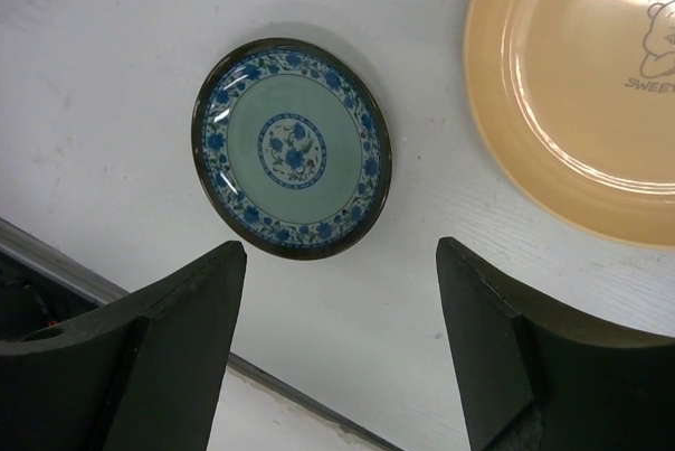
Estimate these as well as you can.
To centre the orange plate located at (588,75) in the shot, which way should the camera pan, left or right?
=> Right
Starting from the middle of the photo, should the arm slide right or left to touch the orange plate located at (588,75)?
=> Right
